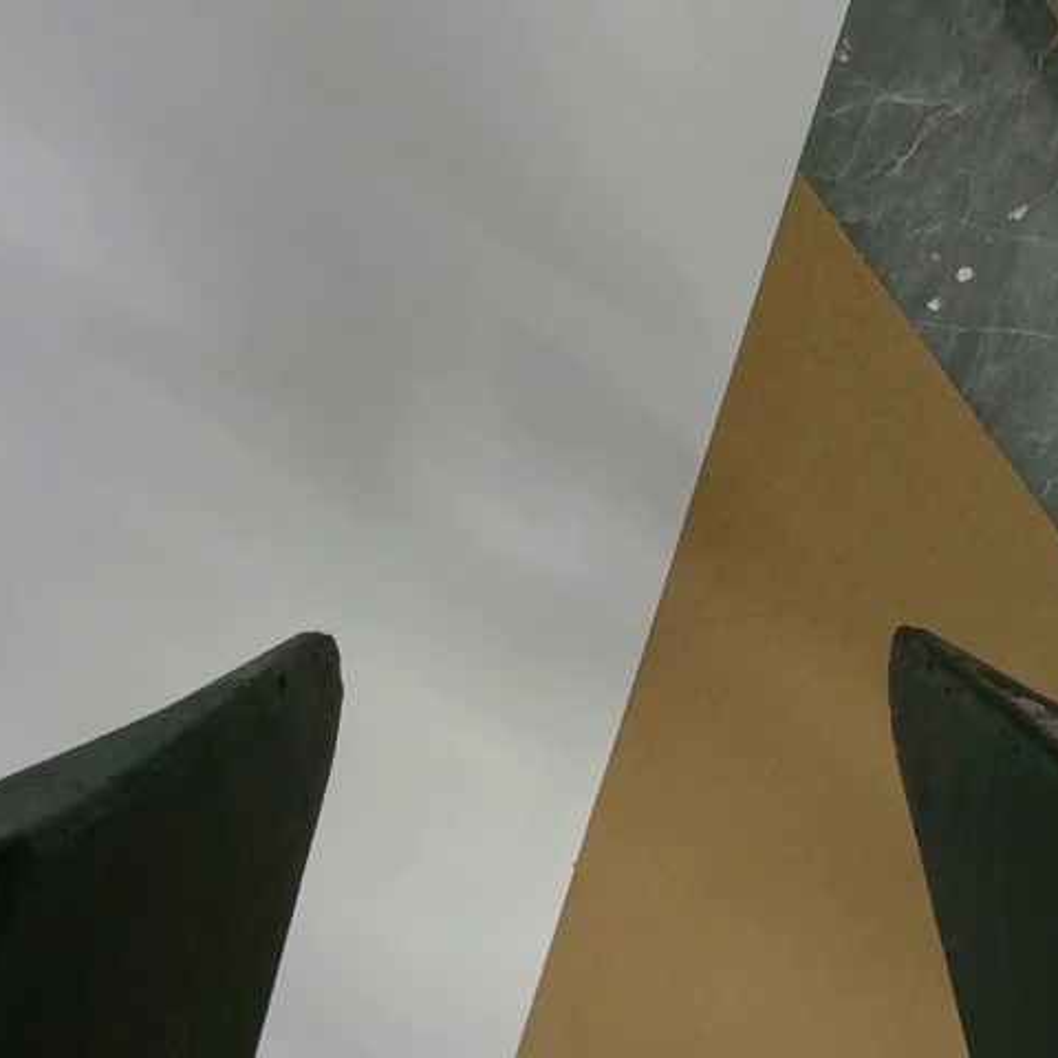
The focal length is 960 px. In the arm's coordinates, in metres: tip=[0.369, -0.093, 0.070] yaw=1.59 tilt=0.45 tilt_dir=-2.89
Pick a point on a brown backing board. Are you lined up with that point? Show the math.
Brown backing board: at (746, 937)
Spot straight below the gripper: (639, 506)
Gap right in the image ≈ 0.028 m
Gap up in the image ≈ -0.127 m
Image right, in the arm's axes = (cos(yaw), sin(yaw)) = (cos(1.59), sin(1.59)) = (-0.019, 1.000)
Image up, in the arm's axes = (-sin(yaw), cos(yaw)) = (-1.000, -0.019)
Move = gap right * image right + gap up * image up = 0.028 * (-0.019, 1.000) + (-0.127) * (-1.000, -0.019) = (0.126, 0.030) m
New position = tip + move = (0.369, -0.093) + (0.126, 0.030) = (0.495, -0.063) m
Length of the move = sqrt(0.126^2 + 0.030^2) = 0.130 m
Lined up (within 0.02 m)? 0.130 >= 0.02, so no
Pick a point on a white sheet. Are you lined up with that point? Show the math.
White sheet: at (212, 303)
Spot straight below the gripper: (639, 506)
Gap right in the image ≈ -0.084 m
Gap up in the image ≈ 0.043 m
Image right, in the arm's axes = (cos(yaw), sin(yaw)) = (cos(1.59), sin(1.59)) = (-0.019, 1.000)
Image up, in the arm's axes = (-sin(yaw), cos(yaw)) = (-1.000, -0.019)
Move = gap right * image right + gap up * image up = -0.084 * (-0.019, 1.000) + 0.043 * (-1.000, -0.019) = (-0.041, -0.085) m
New position = tip + move = (0.369, -0.093) + (-0.041, -0.085) = (0.328, -0.178) m
Length of the move = sqrt((-0.041)^2 + (-0.085)^2) = 0.094 m
Lined up (within 0.02 m)? 0.094 >= 0.02, so no
